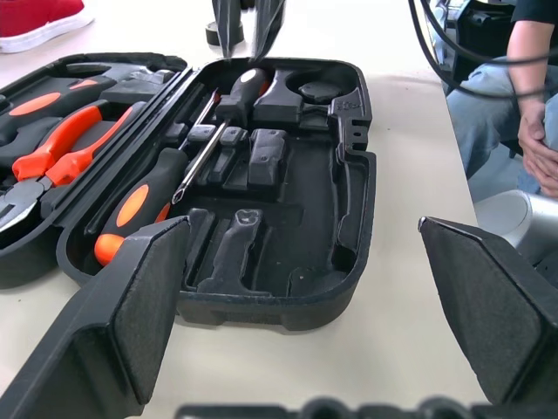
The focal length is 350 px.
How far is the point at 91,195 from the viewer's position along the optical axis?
0.181m

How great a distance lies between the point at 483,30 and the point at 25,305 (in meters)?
1.142

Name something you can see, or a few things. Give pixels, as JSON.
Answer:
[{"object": "person", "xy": [506, 114]}]

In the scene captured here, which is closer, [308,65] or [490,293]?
[490,293]

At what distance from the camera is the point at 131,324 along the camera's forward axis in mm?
63

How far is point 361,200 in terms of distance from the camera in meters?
0.171

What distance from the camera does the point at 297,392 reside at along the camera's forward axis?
0.130 m

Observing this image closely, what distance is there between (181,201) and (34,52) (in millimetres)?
409

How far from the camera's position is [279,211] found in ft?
0.631

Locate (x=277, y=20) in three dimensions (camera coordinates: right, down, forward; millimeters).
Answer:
(-1, -122, 219)

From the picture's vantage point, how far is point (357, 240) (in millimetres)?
153

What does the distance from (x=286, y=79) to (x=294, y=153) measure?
0.286ft

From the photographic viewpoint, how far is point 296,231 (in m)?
0.180

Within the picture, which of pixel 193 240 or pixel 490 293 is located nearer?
pixel 490 293

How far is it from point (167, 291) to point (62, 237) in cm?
10.4

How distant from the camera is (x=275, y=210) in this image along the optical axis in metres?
0.193

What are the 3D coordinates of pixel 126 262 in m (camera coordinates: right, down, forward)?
(-0.031, 0.010, 0.070)
